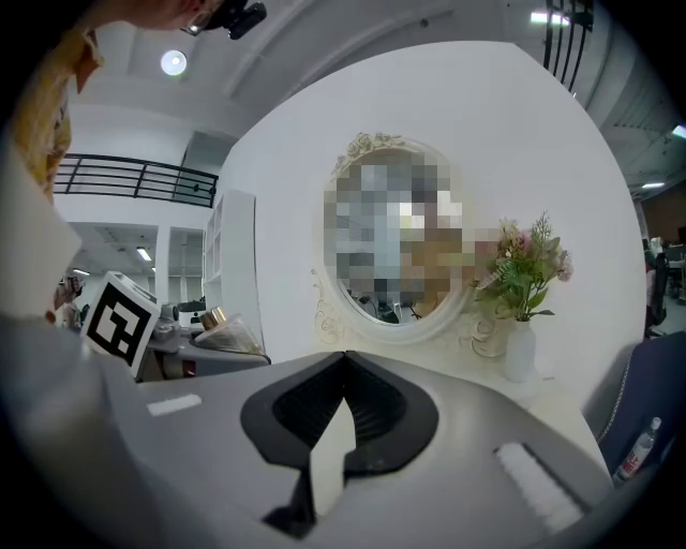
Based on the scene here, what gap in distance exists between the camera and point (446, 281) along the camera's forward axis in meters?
0.374

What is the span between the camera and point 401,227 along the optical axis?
1.487 feet

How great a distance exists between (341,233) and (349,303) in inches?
10.26

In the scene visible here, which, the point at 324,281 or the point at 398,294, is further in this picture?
the point at 324,281

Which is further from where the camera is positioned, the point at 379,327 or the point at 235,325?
the point at 379,327

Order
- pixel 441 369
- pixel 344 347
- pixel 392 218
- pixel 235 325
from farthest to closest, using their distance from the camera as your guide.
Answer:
pixel 344 347
pixel 392 218
pixel 441 369
pixel 235 325

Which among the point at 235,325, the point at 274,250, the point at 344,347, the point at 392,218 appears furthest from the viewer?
the point at 274,250

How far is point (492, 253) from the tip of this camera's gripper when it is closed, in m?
0.271

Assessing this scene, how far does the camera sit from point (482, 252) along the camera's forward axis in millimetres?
217

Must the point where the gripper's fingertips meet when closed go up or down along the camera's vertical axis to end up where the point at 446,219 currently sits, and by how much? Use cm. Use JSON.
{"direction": "up", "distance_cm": 18.9}

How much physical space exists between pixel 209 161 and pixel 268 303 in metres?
4.640

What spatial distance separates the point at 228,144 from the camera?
3027 millimetres

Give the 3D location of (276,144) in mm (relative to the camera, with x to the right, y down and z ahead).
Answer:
(-523, -979, 994)

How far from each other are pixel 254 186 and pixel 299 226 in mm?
898

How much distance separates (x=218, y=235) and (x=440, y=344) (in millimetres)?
1471

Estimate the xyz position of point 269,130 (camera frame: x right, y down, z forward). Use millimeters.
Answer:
(-693, -1316, 1133)

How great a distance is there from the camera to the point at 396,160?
0.443m

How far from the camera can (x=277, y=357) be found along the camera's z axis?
0.904 metres

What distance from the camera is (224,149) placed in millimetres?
3142

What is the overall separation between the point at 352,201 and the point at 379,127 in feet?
0.968

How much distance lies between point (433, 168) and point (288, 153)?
0.887m

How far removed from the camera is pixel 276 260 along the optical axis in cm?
88.1

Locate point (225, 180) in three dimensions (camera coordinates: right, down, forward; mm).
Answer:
(-1982, -1526, 2129)

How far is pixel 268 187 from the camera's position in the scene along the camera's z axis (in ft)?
3.290

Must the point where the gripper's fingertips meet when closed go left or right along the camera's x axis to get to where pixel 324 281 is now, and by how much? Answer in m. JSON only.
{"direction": "left", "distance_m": 0.069}

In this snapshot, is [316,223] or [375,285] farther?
[316,223]

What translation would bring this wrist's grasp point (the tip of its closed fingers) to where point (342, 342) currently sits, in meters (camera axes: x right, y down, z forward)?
(0.000, 0.209, 0.463)
